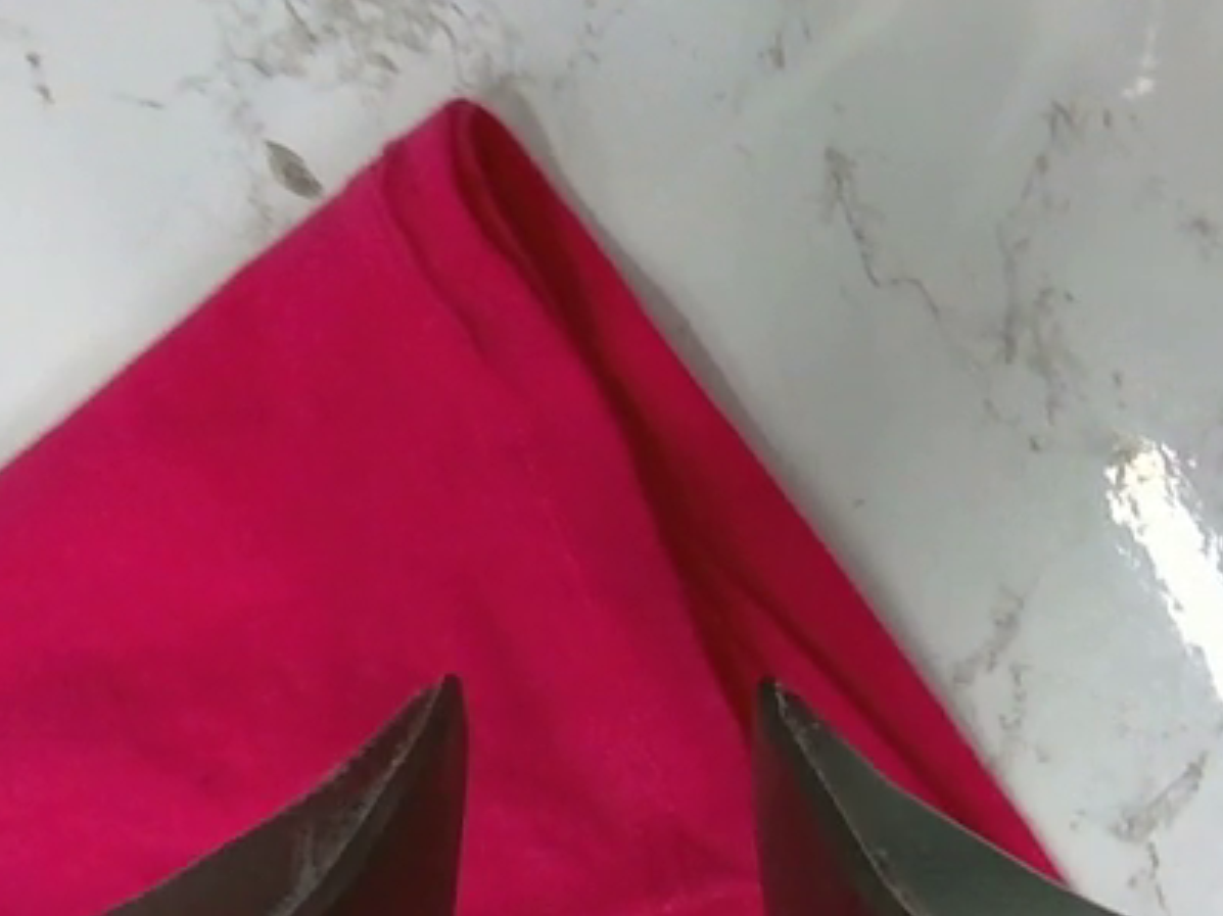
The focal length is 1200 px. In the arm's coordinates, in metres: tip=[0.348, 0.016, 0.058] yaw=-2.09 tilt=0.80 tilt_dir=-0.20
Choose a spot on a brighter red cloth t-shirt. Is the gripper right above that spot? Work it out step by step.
Brighter red cloth t-shirt: pixel (421, 454)
Where the gripper would land: (695, 652)
Offset right in the image ≈ -0.047 m
Offset up in the image ≈ 0.031 m
Image right, in the arm's axes = (cos(yaw), sin(yaw)) = (cos(-2.09), sin(-2.09)) = (-0.496, -0.868)
Image up, in the arm's axes = (-sin(yaw), cos(yaw)) = (0.868, -0.496)
Move = offset right * image right + offset up * image up = -0.047 * (-0.496, -0.868) + 0.031 * (0.868, -0.496) = (0.050, 0.025) m
Goal = tip + move = (0.348, 0.016) + (0.050, 0.025) = (0.398, 0.041) m
Length of the move = sqrt(0.050^2 + 0.025^2) = 0.056 m
Lined up (within 0.02 m)? 0.056 >= 0.02, so no
